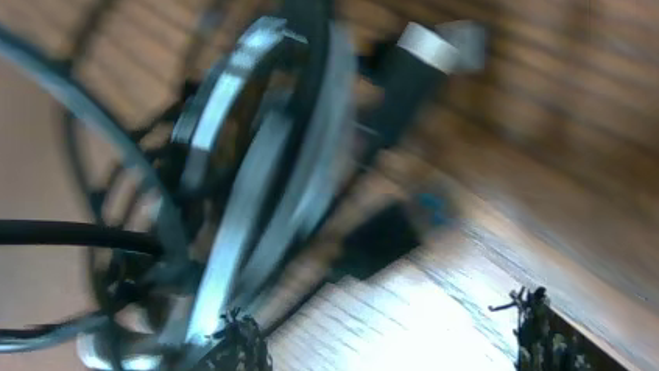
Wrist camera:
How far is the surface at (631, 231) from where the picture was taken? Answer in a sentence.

Looking through the camera, the surface at (631, 231) is about 12.5 cm away.

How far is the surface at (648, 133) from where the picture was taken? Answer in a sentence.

Looking through the camera, the surface at (648, 133) is about 12.2 cm away.

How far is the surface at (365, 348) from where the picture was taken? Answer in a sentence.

Looking through the camera, the surface at (365, 348) is about 17.1 cm away.

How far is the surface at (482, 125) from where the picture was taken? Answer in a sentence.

Looking through the camera, the surface at (482, 125) is about 14.8 cm away.

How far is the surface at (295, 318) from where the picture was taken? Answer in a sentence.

Looking through the camera, the surface at (295, 318) is about 18.8 cm away.

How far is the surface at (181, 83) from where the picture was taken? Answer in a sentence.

Looking through the camera, the surface at (181, 83) is about 22.6 cm away.

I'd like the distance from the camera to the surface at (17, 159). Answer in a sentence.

Measured from the camera, the surface at (17, 159) is 30.6 cm away.

